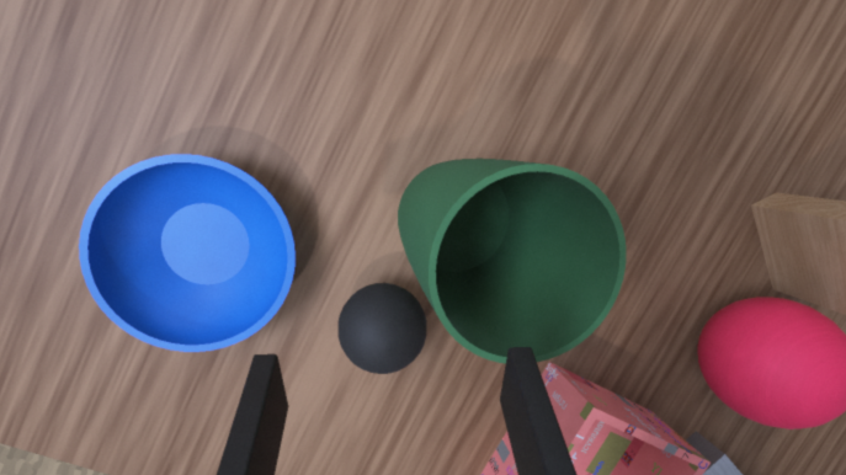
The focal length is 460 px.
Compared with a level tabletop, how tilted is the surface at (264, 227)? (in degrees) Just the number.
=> 39
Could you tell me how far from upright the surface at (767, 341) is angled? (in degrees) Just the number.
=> 27
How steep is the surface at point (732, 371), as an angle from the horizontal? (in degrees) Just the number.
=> 77
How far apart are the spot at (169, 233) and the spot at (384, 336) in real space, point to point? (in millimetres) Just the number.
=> 113
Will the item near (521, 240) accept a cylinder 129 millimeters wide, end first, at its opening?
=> No.
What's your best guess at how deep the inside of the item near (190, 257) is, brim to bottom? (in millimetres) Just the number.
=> 24
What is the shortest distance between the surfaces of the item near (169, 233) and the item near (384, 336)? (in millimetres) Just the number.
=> 27
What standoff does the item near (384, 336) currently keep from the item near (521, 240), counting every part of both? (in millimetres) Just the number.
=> 11
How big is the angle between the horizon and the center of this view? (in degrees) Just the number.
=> 73
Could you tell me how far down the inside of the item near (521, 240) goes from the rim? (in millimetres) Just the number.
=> 88
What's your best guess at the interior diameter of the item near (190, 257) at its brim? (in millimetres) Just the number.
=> 81
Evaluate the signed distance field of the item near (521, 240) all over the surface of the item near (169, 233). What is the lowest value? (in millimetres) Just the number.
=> 47
